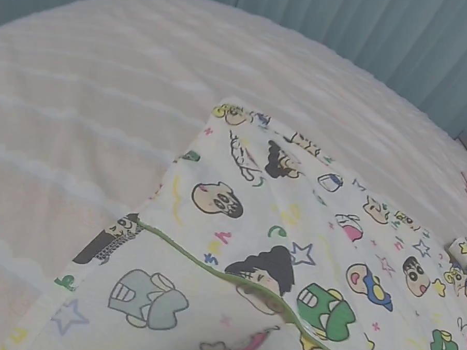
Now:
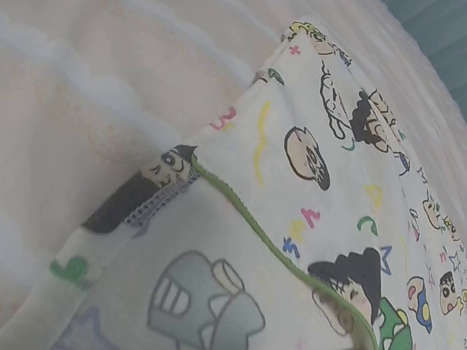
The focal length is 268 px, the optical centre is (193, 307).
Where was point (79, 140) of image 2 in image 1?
[70, 219]
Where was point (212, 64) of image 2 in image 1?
[148, 161]
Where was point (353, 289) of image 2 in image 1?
[260, 274]
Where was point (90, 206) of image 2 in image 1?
[77, 251]
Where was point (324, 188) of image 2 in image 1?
[235, 216]
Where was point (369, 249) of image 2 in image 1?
[277, 247]
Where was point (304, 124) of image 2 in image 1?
[218, 179]
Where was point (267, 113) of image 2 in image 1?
[178, 181]
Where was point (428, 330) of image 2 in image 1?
[388, 308]
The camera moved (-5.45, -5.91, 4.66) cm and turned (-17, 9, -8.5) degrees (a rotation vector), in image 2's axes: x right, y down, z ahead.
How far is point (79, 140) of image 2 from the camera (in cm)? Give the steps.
In image 1: (70, 219)
Lens distortion: too large to triangulate
Depth: about 8.6 cm
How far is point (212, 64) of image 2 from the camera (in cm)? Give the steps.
In image 1: (148, 161)
Lens distortion: too large to triangulate
Depth: about 11.2 cm
